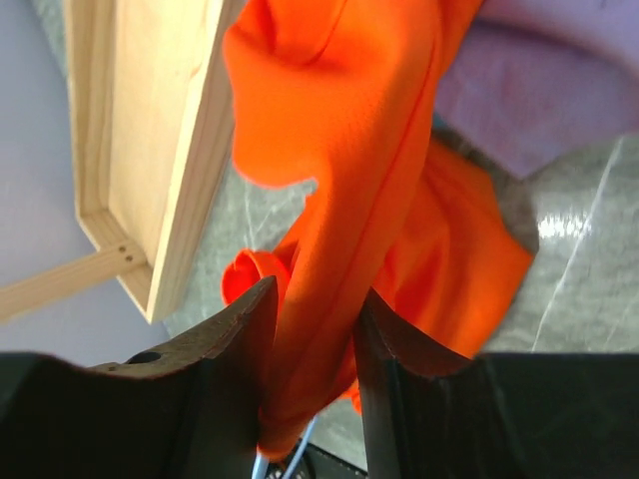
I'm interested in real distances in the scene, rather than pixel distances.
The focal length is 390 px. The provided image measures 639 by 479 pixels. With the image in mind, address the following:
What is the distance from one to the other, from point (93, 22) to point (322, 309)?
18.93 inches

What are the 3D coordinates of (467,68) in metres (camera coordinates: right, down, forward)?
(0.054, -0.065, 0.150)

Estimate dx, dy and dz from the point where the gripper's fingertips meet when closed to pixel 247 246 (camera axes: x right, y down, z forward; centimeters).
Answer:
(-8.5, -0.8, 29.3)

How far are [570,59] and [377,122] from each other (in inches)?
2.94

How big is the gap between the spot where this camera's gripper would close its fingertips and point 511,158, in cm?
10.3

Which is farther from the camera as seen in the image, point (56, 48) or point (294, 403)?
point (56, 48)

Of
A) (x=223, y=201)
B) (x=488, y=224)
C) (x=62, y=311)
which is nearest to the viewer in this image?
(x=488, y=224)

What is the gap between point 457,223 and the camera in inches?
8.96

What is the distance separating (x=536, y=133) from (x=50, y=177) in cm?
73.8

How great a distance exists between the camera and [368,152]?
0.352 feet

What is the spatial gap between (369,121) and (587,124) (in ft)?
0.296

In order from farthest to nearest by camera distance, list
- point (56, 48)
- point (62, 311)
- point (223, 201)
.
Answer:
point (62, 311) → point (56, 48) → point (223, 201)

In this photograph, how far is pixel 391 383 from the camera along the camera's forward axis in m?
0.063

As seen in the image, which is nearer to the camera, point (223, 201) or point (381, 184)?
point (381, 184)

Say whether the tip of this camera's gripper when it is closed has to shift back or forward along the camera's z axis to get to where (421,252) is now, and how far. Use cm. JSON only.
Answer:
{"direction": "forward", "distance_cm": 7.3}

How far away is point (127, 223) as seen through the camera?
64.8cm

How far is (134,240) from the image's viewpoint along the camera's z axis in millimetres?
650

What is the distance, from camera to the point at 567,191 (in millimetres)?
211

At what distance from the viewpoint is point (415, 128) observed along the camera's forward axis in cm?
11.2

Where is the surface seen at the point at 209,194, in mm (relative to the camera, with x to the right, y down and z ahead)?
(-130, -48, 432)

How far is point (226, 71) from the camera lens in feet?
1.002

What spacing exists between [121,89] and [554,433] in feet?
1.882

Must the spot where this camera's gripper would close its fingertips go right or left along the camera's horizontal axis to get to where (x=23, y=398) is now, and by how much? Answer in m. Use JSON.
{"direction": "left", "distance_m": 0.020}

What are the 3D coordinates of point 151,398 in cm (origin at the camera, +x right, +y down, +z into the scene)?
(-2.2, 2.0, 4.8)

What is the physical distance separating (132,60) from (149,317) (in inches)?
14.36

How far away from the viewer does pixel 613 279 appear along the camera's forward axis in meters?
0.212

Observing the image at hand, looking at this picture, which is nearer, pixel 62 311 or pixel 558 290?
pixel 558 290
